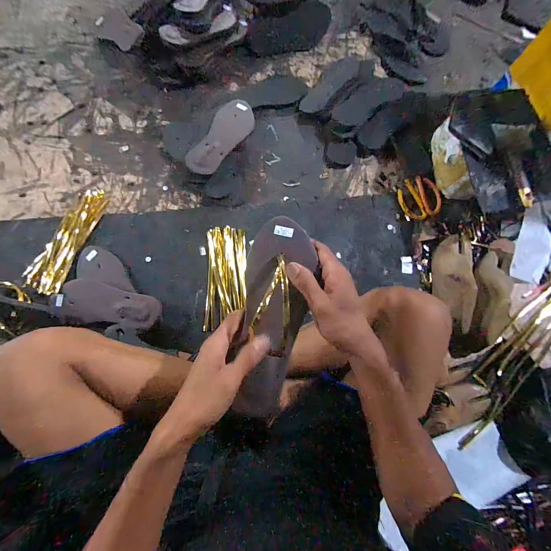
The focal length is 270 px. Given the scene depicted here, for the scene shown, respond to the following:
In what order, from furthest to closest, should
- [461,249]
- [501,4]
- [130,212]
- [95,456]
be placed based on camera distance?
[501,4] → [130,212] → [461,249] → [95,456]

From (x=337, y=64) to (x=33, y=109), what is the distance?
2.580ft

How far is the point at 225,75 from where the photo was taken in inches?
26.73

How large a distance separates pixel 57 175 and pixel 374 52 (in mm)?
886

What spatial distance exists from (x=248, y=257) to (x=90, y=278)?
338 mm

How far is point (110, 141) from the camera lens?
0.661 meters

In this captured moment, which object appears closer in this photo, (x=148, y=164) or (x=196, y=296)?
(x=196, y=296)

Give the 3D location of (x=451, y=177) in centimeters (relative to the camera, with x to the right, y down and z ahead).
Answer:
(38.0, -21.2, 57.5)

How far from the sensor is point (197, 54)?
664 mm

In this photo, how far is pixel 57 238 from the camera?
23.34 inches

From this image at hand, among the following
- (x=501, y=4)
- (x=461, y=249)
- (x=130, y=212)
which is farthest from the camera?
(x=501, y=4)

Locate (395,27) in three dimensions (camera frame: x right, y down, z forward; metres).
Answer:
(0.345, -0.712, 0.762)

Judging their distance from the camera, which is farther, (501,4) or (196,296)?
(501,4)

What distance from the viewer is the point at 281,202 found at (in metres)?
0.639

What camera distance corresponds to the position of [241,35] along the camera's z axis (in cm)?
69.1

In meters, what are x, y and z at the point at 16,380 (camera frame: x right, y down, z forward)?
(-0.308, 0.125, 0.316)

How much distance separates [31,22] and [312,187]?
2.521 ft

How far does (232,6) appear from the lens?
678 mm

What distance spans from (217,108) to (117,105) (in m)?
0.268

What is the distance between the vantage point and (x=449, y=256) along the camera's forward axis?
56.1 centimetres

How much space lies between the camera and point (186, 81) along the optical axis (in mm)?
655

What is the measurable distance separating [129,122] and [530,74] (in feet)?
3.059
